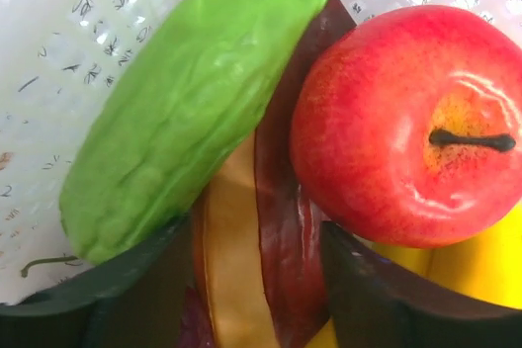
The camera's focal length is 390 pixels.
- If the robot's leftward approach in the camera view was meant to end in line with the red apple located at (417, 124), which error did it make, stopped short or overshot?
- overshot
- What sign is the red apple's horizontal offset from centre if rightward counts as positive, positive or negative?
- positive
